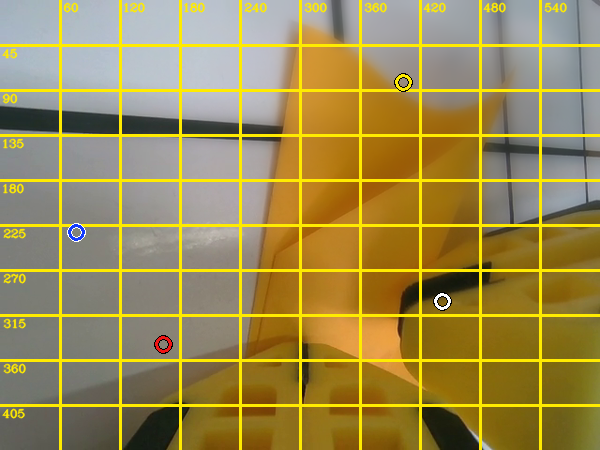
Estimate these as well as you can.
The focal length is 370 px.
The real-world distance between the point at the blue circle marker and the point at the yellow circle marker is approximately 0.108 m.
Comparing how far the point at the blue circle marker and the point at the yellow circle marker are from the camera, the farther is the point at the yellow circle marker.
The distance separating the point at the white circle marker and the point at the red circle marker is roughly 0.060 m.
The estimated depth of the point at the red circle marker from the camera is 0.078 m.
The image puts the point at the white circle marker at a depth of 0.078 m.
